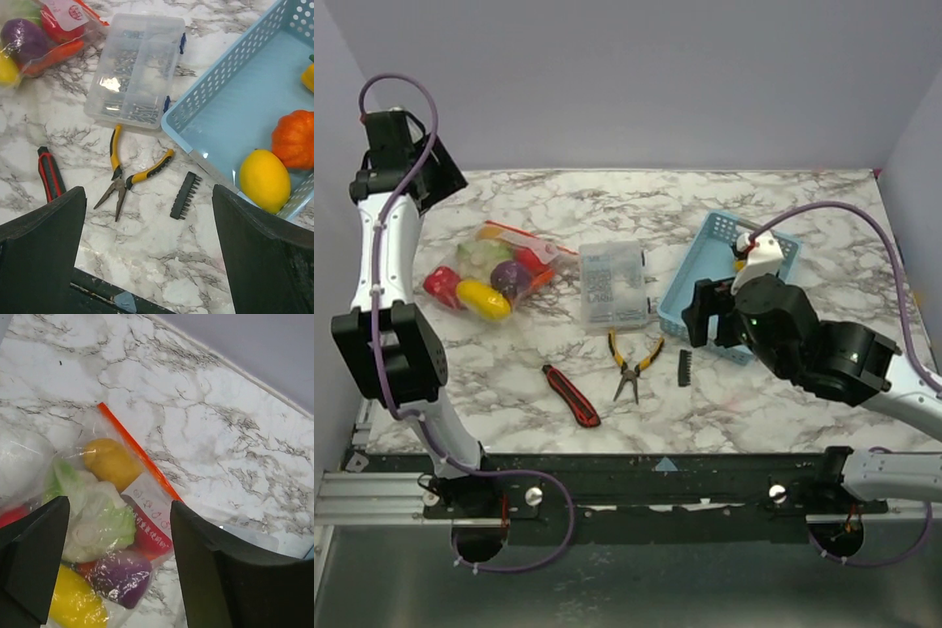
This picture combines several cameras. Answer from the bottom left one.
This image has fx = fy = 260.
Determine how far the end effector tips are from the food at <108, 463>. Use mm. 171 mm
